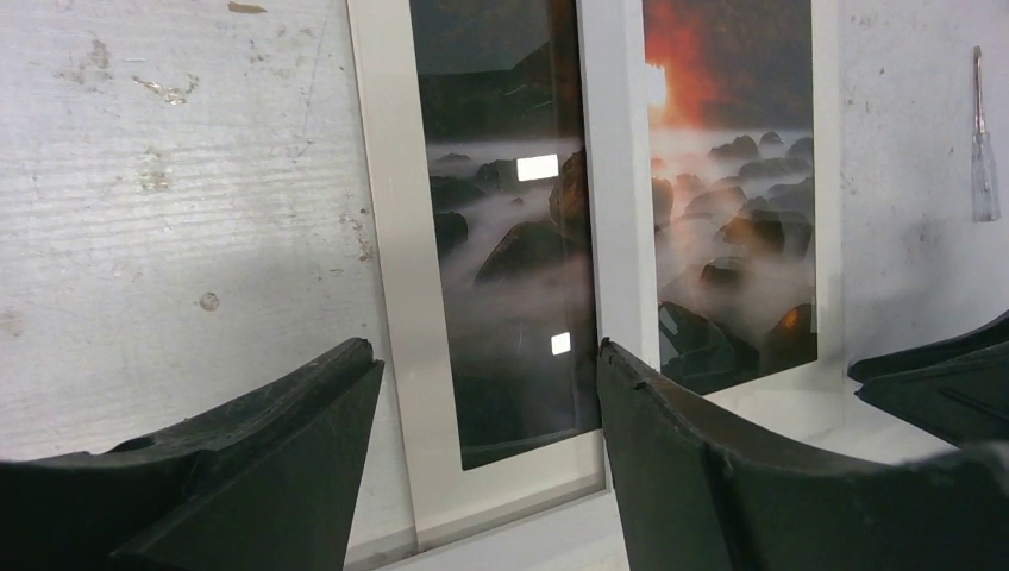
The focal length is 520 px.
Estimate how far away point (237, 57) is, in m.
0.189
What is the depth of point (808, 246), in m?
0.330
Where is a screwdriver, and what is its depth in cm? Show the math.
Pixel: (982, 157)
Edge pixels: (977, 46), (987, 221)
Apparent size = sqrt((987 - 977)**2 + (221 - 46)**2) = 175 px
Actual size ~ 13.7 cm
Depth = focal length * actual size / apparent size = 520 * 13.7 / 175 = 40.7 cm
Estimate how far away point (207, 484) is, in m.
0.066
